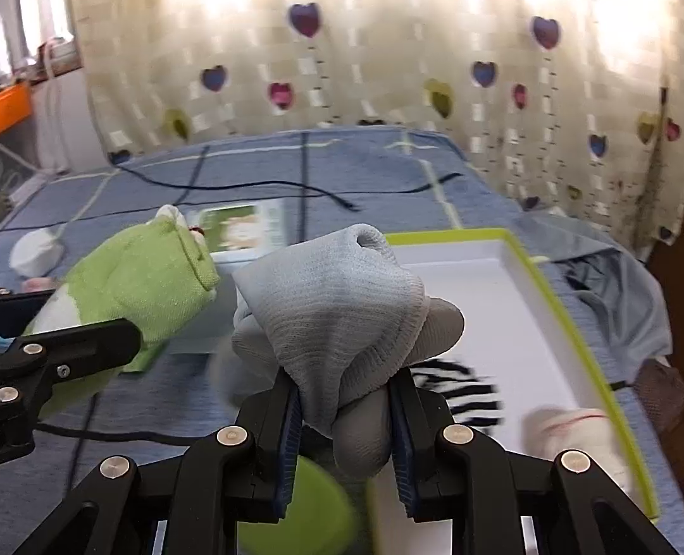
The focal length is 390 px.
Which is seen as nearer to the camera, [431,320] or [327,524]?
[431,320]

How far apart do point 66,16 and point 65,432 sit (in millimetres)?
848

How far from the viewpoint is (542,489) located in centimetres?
6.3

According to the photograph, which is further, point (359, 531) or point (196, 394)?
point (196, 394)

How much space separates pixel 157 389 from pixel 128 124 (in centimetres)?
54.4

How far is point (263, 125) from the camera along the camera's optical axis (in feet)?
2.02

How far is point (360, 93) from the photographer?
593 millimetres

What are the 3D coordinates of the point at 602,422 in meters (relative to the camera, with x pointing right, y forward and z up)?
(0.140, 0.165, -0.080)

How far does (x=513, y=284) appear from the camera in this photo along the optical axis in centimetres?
32.6

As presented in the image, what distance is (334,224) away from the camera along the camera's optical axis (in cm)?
41.2

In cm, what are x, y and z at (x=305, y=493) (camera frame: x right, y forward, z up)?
(-1.5, 14.6, -9.1)

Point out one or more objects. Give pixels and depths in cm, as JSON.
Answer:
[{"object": "green lid", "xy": [301, 524], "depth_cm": 13.5}, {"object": "grey sock", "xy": [335, 317], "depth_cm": 9.9}]

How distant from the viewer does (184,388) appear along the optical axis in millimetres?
252

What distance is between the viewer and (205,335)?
0.25m

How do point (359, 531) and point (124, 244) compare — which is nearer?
point (124, 244)

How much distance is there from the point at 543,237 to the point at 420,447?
2.301ft

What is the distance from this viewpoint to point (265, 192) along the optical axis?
478 millimetres

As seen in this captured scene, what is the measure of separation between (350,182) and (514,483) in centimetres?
45.9
